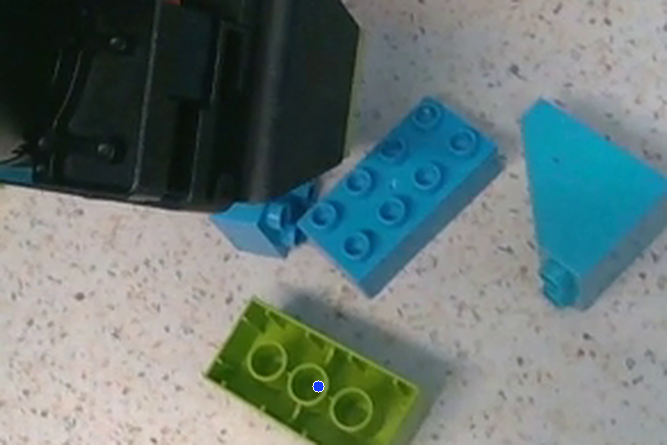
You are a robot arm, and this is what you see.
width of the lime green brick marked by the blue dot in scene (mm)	32
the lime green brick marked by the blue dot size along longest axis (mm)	66
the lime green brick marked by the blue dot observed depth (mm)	287
